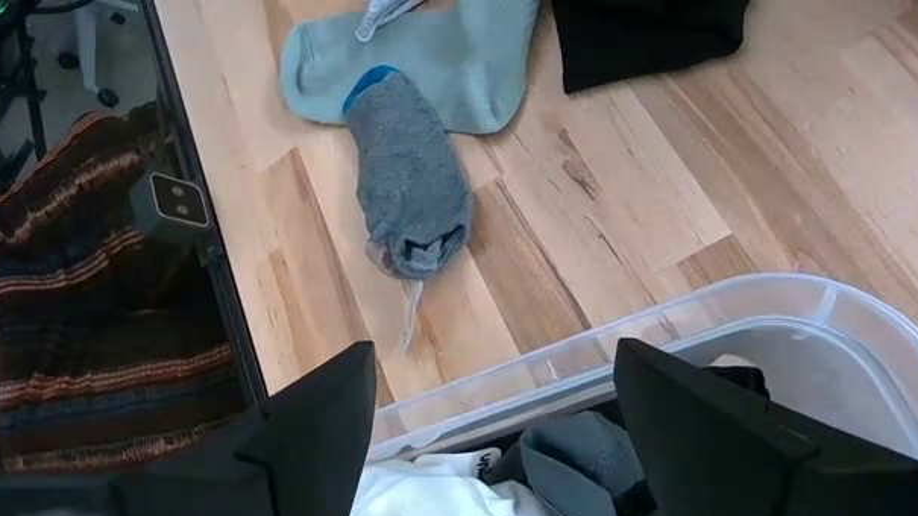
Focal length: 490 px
To back away from the black cloth @ (627, 38), should the gripper move toward the right or left side of the image?
Left.
To drop the black cloth @ (627, 38) out of the shot soonest, which way should the camera pan, right or left?
Left.
